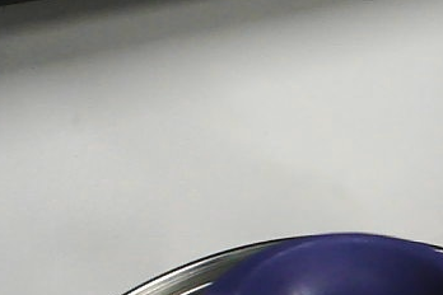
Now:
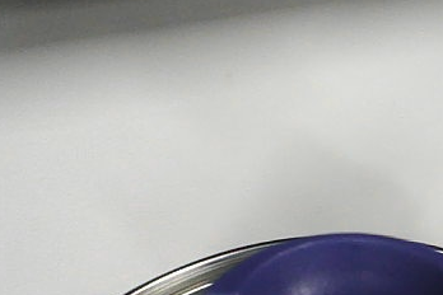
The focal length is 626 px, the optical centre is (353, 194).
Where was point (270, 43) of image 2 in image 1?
[117, 79]
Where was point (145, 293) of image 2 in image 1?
moved
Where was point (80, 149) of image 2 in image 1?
out of view
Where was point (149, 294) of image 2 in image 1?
moved
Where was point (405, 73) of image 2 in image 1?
[273, 98]
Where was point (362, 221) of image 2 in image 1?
hidden
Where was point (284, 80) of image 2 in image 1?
[138, 116]
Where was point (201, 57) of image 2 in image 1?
[38, 99]
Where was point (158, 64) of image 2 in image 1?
out of view
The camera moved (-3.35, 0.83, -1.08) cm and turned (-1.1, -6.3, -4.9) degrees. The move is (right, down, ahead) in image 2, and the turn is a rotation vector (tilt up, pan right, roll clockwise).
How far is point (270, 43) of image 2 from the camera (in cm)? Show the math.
Match in image 1: (117, 79)
Lens distortion: small
Corrected for the turn = (117, 79) rotated by (1.1, 6.3, 4.9) degrees = (203, 54)
Parallax in x = 203 - 270 = -67 px
Pixels from centre = 203 - 353 = -150 px
Depth = (focal length * move right - pixels from centre * move ahead) / parallax = (626 * (-3.35) - (-150) * (-1.08)) / (-67) = (-2097.1 - 162) / (-67) = -2259.1 / (-67) = 33.7 cm
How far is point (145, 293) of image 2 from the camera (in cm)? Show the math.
Match in image 1: it moved, so can't triangulate
Estimated depth ≈ 17.9 cm
